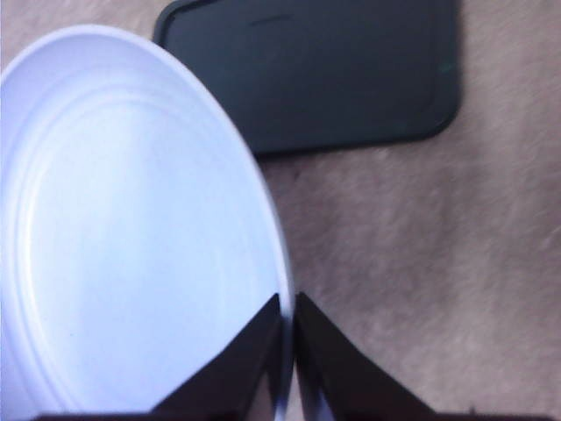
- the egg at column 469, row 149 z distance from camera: Not in frame.
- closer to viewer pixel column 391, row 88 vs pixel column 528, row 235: Pixel column 528, row 235.
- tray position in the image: column 324, row 70
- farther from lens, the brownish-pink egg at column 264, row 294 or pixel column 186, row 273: No brownish-pink egg visible.
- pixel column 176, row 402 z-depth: 6.8 centimeters.
